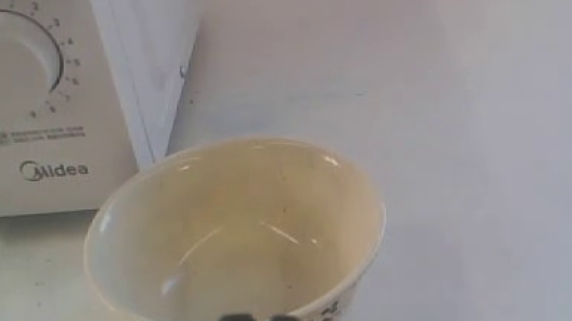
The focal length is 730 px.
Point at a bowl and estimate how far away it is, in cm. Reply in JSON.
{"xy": [235, 232], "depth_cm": 38.0}
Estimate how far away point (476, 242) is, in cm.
37.8
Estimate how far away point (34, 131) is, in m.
0.368
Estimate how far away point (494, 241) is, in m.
0.377
